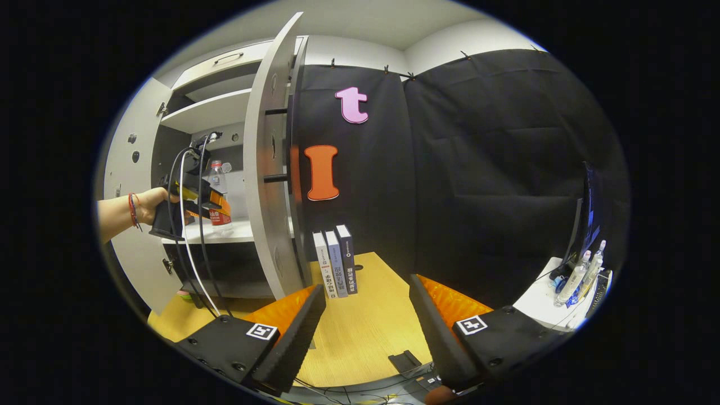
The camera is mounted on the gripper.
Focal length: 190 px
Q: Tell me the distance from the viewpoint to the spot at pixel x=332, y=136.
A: roughly 35.4 in
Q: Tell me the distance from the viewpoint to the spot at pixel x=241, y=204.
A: roughly 25.6 in
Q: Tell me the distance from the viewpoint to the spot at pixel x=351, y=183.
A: roughly 38.4 in
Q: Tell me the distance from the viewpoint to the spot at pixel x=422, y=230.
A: roughly 42.8 in
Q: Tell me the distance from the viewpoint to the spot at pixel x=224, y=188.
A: roughly 15.8 in
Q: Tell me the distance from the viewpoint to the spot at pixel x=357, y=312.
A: roughly 21.1 in
